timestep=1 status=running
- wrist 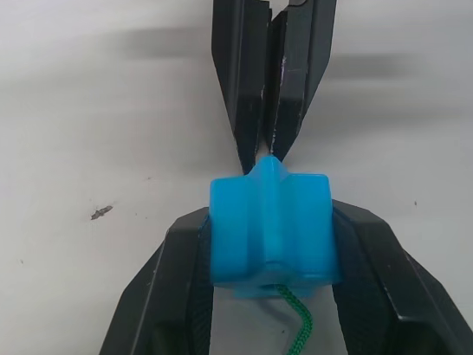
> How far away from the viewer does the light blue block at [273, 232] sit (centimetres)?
Approximately 7.5cm.
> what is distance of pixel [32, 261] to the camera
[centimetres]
Roughly 10.3cm from the viewpoint.
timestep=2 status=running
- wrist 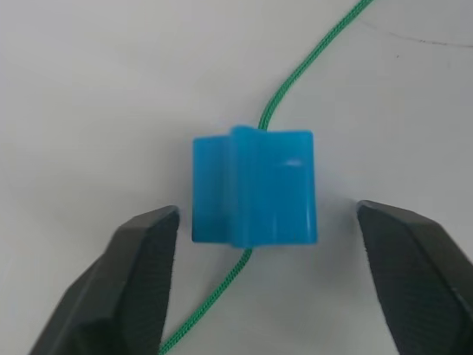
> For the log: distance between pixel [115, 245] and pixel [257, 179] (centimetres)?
roughly 3.9cm
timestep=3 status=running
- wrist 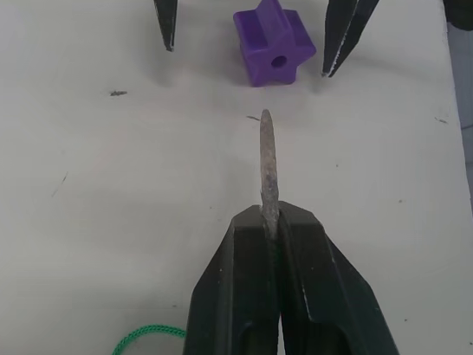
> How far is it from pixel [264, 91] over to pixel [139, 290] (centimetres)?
I'd say 10.3cm.
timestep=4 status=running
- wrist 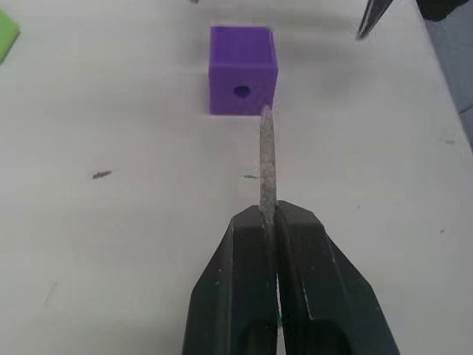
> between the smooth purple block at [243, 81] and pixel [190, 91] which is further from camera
Pixel [190, 91].
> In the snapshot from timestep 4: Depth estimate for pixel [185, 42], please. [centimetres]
18.9cm.
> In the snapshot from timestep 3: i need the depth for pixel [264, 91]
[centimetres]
Close to 16.1cm.
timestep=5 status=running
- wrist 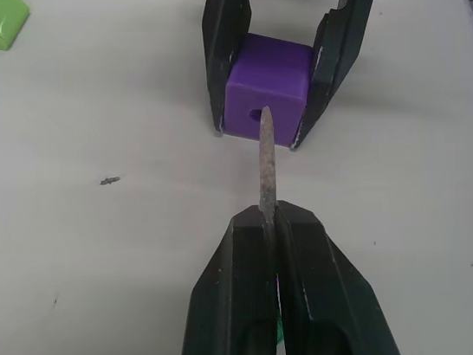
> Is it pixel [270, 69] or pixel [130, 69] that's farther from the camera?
Pixel [130, 69].
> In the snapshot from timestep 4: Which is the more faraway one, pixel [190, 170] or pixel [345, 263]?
I'd go with pixel [190, 170].
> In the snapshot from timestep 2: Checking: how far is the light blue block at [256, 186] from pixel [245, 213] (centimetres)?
I get 0.8cm.
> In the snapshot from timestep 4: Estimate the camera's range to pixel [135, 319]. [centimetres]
It's about 10.8cm away.
